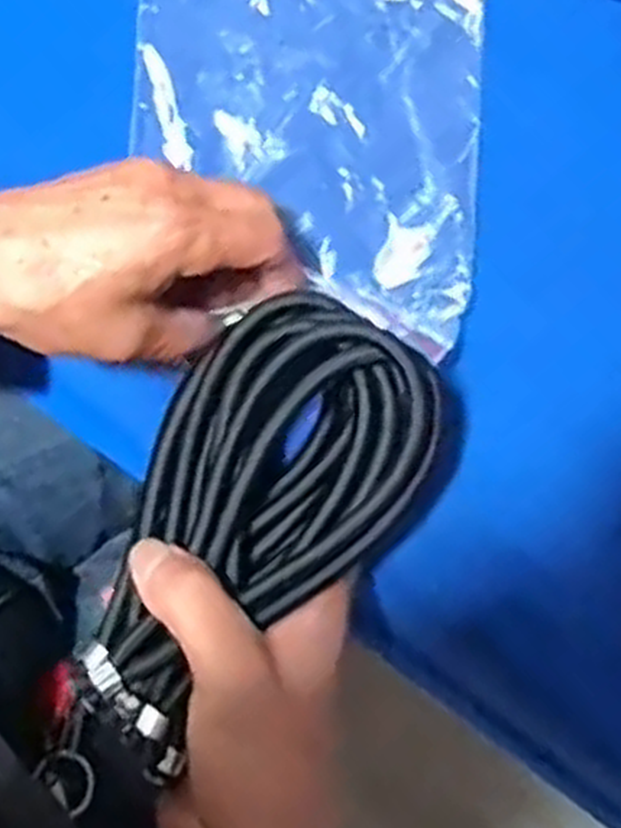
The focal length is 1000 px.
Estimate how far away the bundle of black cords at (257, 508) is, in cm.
37.1
